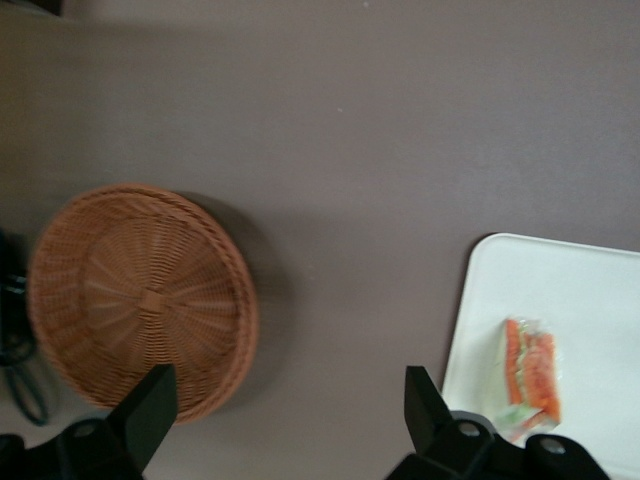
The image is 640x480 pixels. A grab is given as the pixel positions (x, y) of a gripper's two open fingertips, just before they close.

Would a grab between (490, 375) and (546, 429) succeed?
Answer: Yes

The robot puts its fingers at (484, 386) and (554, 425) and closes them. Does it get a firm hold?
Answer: Yes

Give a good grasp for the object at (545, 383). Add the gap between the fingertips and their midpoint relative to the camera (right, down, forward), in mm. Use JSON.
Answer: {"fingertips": [[490, 423], [572, 378]], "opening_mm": 88, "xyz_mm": [199, 150, 370]}

